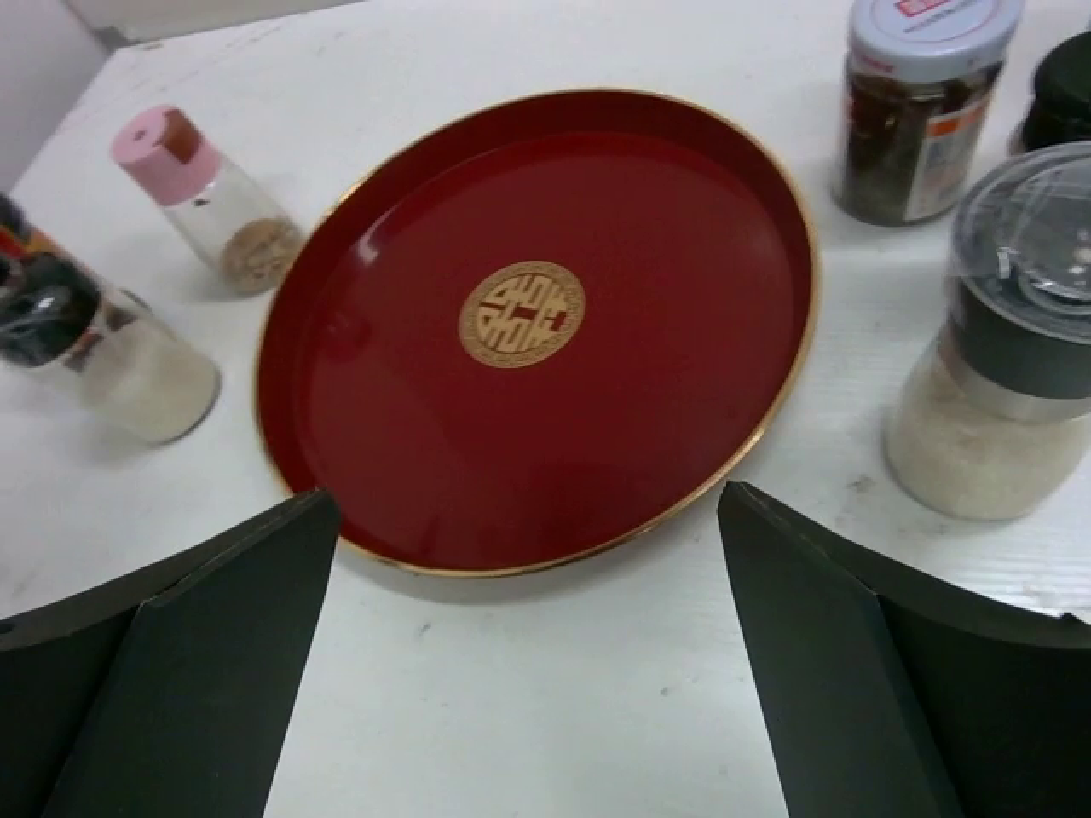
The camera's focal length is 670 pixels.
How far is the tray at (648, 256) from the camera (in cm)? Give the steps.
Real size ≈ 29.1 cm
Opposite edges: (282, 476), (789, 189)
Size in pixels = √((789 - 282)² + (476 - 189)²) = 583 px
Depth = focal length · real size / size in pixels = 670 · 29.1 / 583 = 33.4 cm
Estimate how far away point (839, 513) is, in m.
0.27
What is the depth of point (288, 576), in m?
0.12
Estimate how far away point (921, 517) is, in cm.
26.4
